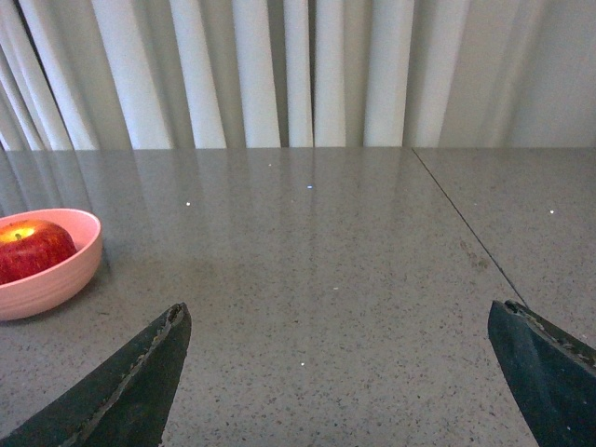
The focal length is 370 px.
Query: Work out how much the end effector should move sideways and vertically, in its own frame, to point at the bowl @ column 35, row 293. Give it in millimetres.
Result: left 207 millimetres, down 113 millimetres
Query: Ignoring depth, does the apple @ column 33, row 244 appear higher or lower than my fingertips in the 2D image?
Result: higher
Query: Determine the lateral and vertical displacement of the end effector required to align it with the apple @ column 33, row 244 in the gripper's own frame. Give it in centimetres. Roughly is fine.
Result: left 23 centimetres, down 9 centimetres
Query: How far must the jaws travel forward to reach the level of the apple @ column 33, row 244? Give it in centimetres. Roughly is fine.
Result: 18 centimetres
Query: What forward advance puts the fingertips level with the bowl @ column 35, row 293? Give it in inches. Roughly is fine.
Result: 5 inches
